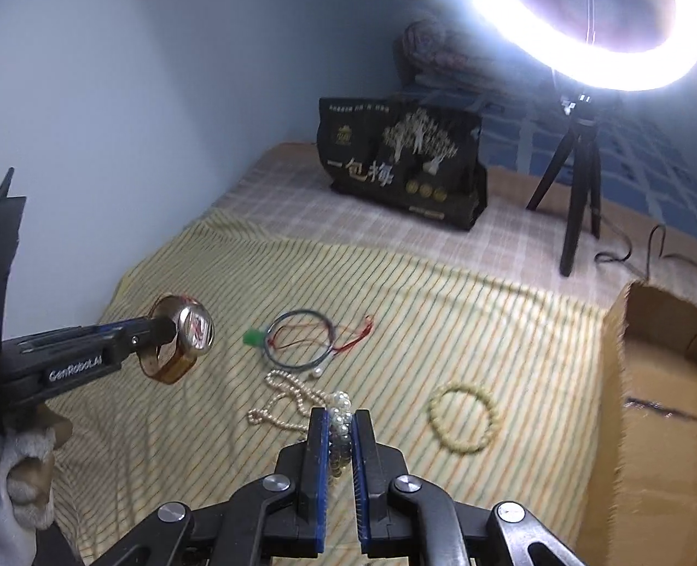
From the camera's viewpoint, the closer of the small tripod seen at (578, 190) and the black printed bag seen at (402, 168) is the small tripod.
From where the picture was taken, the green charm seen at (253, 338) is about 32.9 cm away.
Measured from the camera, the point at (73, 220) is 34.4 cm away.
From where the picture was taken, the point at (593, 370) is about 24.2 cm away.
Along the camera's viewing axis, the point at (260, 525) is 5.3 cm out.
